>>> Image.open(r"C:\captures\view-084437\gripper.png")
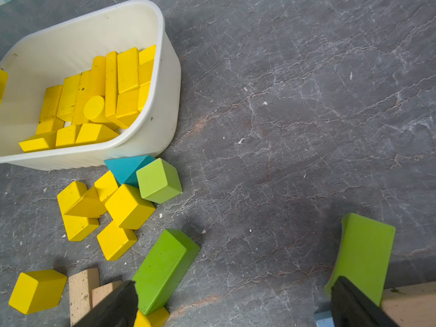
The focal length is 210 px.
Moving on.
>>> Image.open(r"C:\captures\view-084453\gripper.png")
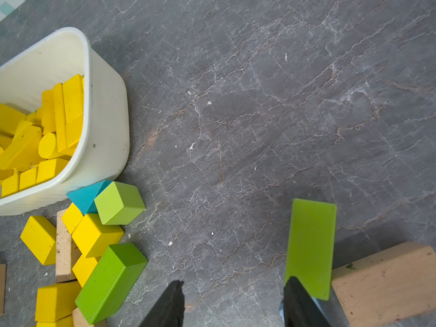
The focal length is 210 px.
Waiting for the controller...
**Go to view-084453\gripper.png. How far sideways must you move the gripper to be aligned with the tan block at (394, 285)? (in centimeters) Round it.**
10 cm right

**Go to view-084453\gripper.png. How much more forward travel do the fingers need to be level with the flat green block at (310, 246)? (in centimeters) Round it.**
Roughly 5 cm

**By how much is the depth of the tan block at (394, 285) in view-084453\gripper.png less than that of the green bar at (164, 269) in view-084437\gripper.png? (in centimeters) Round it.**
5 cm

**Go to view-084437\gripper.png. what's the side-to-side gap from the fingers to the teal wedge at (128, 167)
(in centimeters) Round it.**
11 cm left

